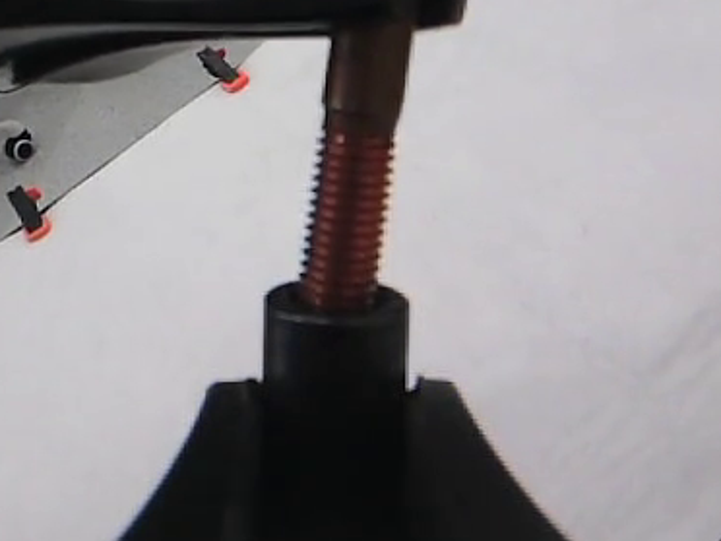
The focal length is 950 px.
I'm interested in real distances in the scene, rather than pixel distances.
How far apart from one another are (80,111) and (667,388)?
1.994 m

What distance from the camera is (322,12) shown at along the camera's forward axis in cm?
9.2

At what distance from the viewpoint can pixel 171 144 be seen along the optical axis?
64.8cm

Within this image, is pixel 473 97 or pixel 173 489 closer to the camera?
pixel 173 489

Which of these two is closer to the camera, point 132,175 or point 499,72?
point 499,72

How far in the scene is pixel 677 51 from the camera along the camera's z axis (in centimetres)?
52.5

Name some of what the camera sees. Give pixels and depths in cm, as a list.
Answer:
- black sleeve (334, 476): 10.8 cm

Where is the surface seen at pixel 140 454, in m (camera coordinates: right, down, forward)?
(-0.111, 0.092, 0.491)

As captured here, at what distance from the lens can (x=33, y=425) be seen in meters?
0.531

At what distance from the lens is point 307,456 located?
10.8 centimetres

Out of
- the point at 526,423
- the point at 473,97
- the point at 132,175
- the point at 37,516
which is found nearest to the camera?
the point at 526,423

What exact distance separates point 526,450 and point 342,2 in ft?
1.143

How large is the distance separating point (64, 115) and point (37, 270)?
1.707 meters

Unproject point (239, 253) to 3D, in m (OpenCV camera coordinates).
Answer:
(-0.071, -0.010, 0.555)

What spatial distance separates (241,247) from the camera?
0.559m

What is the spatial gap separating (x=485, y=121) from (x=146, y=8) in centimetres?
47.2

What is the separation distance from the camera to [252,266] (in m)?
0.545

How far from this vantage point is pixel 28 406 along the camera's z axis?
0.540m
